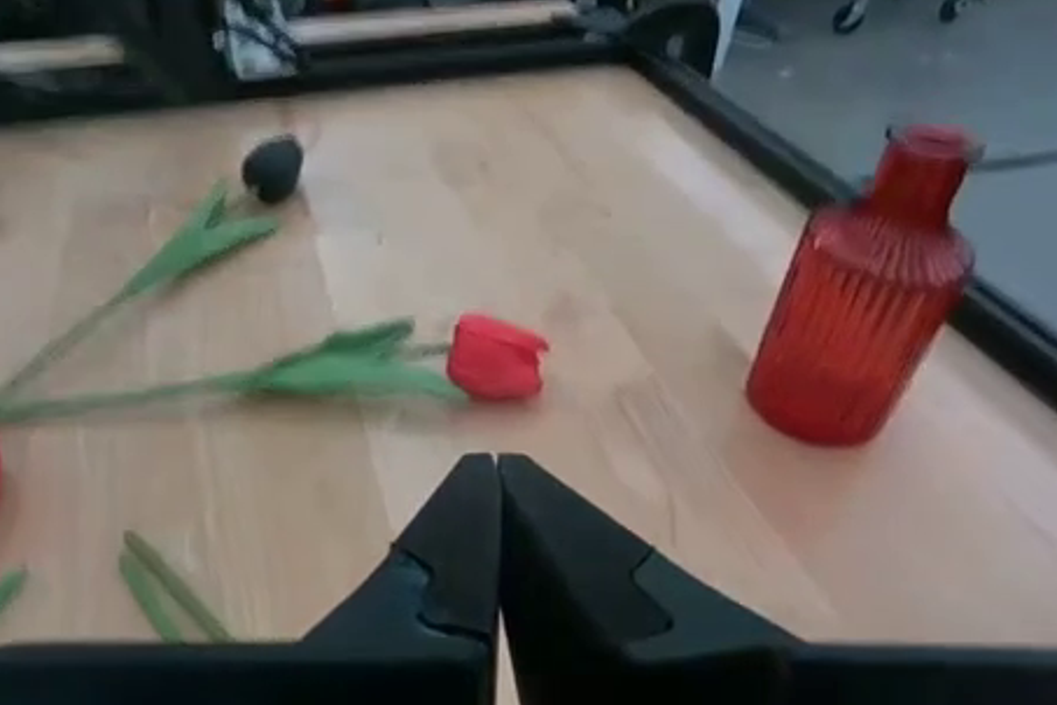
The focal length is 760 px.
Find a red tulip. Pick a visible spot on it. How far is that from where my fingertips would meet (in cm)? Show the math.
Where the fingertips would meet: pixel (499, 484), depth ≈ 10.9 cm
Red tulip: pixel (498, 351), depth ≈ 32.9 cm
Forward = object depth − fingertip depth = 32.9 − 10.9 = 22.0 cm
Right of the fingertips ≈ 2.1 cm
Down from the fingertips ≈ -2.1 cm
Total distance = √(forward² + right² + down²) = √(22.0² + 2.1² + (-2.1)²) = 22.2 cm
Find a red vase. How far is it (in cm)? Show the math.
Pixel: (880, 262)
Opposite edges: (782, 431), (960, 132)
Size in the image = √((960 − 782)² + (431 − 132)²) = 348 px
Real size ≈ 13.0 cm
Depth = focal length × real size ÷ size in the image = 760 × 13.0 ÷ 348 = 28.4 cm
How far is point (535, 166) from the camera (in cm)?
51.3
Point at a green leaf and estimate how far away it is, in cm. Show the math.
Pixel: (325, 372)
Opposite edges: (267, 371), (444, 377)
Size in the image = √((444 − 267)² + (377 − 371)²) = 177 px
Real size ≈ 7.9 cm
Depth = focal length × real size ÷ size in the image = 760 × 7.9 ÷ 177 = 33.9 cm
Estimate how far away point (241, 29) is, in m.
0.603
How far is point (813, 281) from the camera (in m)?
0.289
